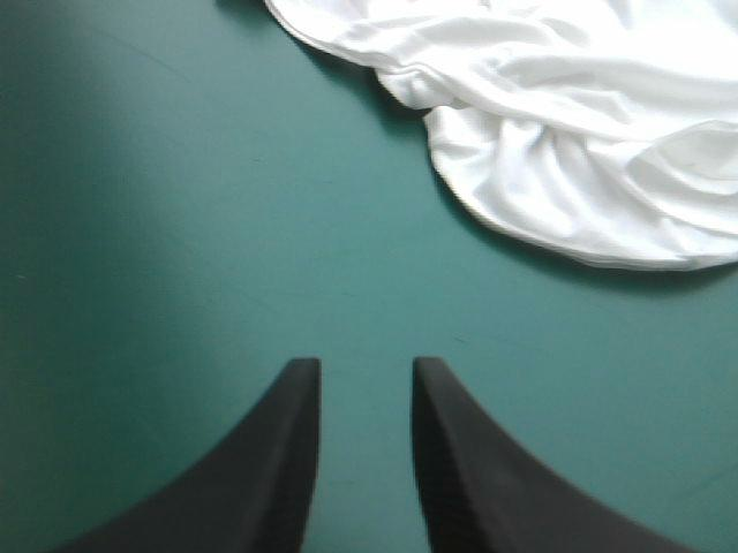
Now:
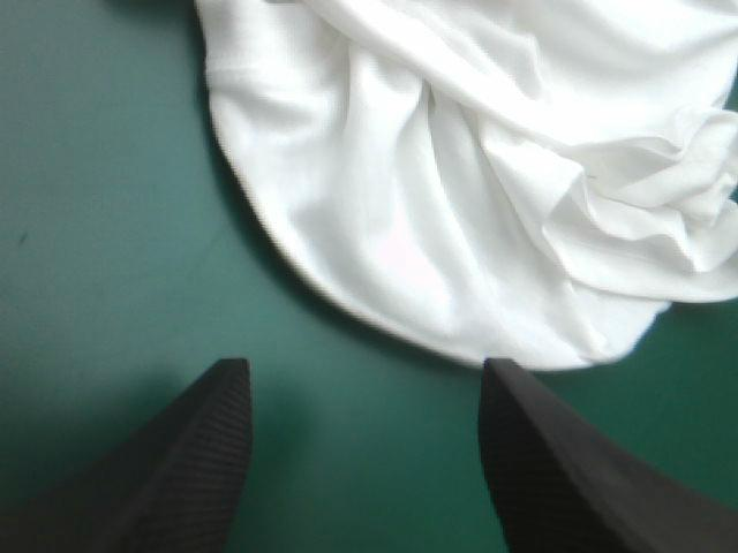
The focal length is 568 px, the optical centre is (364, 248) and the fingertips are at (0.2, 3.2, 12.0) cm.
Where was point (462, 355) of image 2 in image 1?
[579, 251]
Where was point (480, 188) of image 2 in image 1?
[590, 172]
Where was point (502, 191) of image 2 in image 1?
[603, 170]
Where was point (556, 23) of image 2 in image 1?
[634, 84]
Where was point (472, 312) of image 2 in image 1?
[582, 226]
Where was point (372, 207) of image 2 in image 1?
[510, 177]
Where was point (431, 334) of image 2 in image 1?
[554, 237]
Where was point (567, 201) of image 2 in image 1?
[643, 163]
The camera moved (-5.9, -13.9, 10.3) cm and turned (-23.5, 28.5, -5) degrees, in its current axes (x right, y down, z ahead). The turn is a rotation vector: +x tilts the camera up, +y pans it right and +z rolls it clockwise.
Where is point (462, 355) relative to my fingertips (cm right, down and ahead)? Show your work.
Same point in image 1: (579, 251)
Lens distortion: small
With the camera's turn undone = (579, 251) rotated by (23.5, -28.5, 5) degrees = (298, 14)
Parallax in y = 14 - 355 = -341 px
Pixels from centre = 14 - 248 = -234 px
Depth = (focal length × move down - pixels from centre × move ahead) / parallax = (568 × (-13.9) - (-234) × 10.3) / (-341) = (-7895.2 - (-2410.2)) / (-341) = -5485 / (-341) = 16.1 cm
Right of the camera = (x - centre x) × depth / focal length = (462 - 364) × 16.1 / 568 = 2.8 cm
Down from the camera = (y - centre y) × depth / focal length = (355 - 248) × 16.1 / 568 = 3.0 cm
Offset = (right, down, depth) - fingertips = (2.8, 3.0, 16.1) - (0.2, 3.2, 12.0) = (2.6, -0.2, 4.1) cm
Between the fingers? no
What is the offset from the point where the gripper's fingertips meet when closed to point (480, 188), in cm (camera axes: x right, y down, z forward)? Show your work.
Same point in image 1: (590, 172)
Lens distortion: small
With the camera's turn undone = (590, 172) rotated by (23.5, -28.5, 5) degrees = (320, -73)
Parallax in y = -73 - 188 = -261 px
Pixels from centre = -73 - 248 = -321 px
Depth = (focal length × move down - pixels from centre × move ahead) / parallax = (568 × (-13.9) - (-321) × 10.3) / (-261) = (-7895.2 - (-3306.3)) / (-261) = -4588.9 / (-261) = 17.6 cm
Right of the camera = (x - centre x) × depth / focal length = (480 - 364) × 17.6 / 568 = 3.6 cm
Down from the camera = (y - centre y) × depth / focal length = (188 - 248) × 17.6 / 568 = -1.9 cm
Offset = (right, down, depth) - fingertips = (3.6, -1.9, 17.6) - (0.2, 3.2, 12.0) = (3.4, -5.1, 5.6) cm
Between the fingers? no
